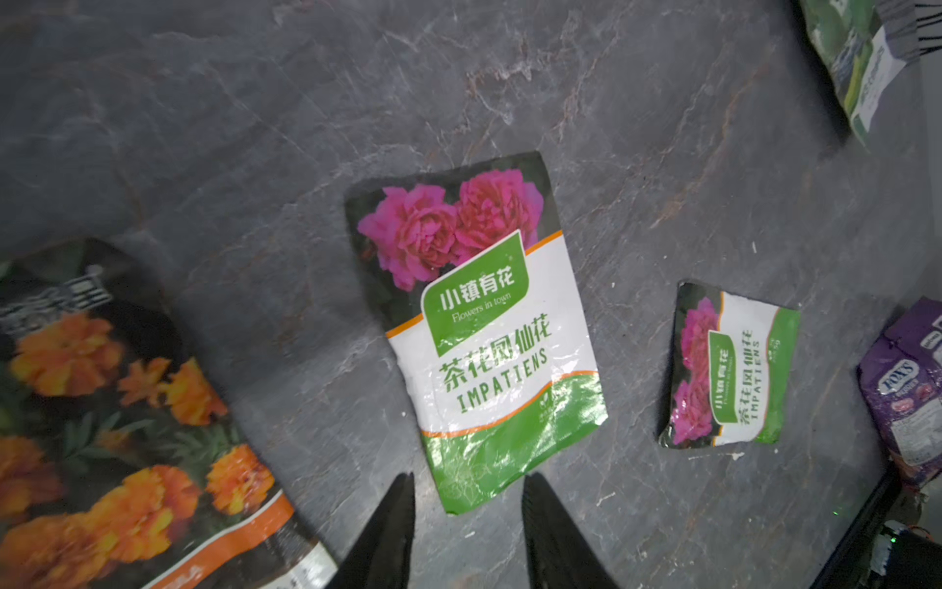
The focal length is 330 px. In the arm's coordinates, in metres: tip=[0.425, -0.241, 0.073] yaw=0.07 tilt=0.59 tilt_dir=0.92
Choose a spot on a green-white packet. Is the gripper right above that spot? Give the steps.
Green-white packet: at (734, 334)
Going straight down, the gripper lands at: (415, 413)
Offset right in the picture ~ 0.241 m
Offset up in the picture ~ 0.020 m
Picture right, in the arm's axes = (cos(yaw), sin(yaw)) = (cos(0.07), sin(0.07)) = (0.998, 0.070)
Picture up, in the arm's axes = (-sin(yaw), cos(yaw)) = (-0.070, 0.998)
Move = offset right * picture right + offset up * picture up = 0.241 * (0.998, 0.070) + 0.020 * (-0.070, 0.998) = (0.239, 0.037) m
Goal = tip + move = (0.425, -0.241) + (0.239, 0.037) = (0.664, -0.204) m
Distance to move = sqrt(0.239**2 + 0.037**2) = 0.242 m
Lined up (within 0.02 m)? 0.242 >= 0.02, so no
